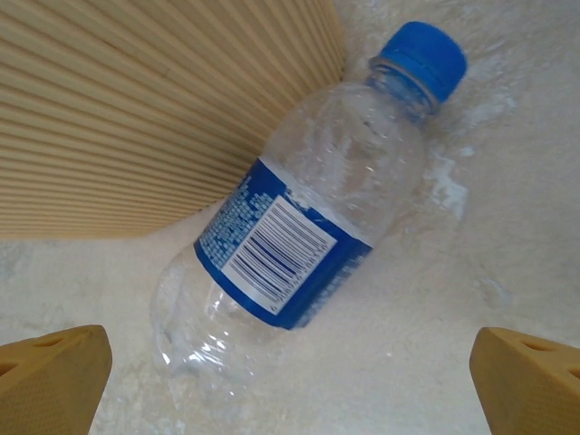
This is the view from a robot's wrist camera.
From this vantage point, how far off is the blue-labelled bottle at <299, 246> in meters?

around 0.117 metres

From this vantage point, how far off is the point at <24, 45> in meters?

around 0.074 metres

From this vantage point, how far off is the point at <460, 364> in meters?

around 0.139 metres

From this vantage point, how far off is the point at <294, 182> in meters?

around 0.117 metres

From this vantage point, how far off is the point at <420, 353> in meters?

around 0.145 metres

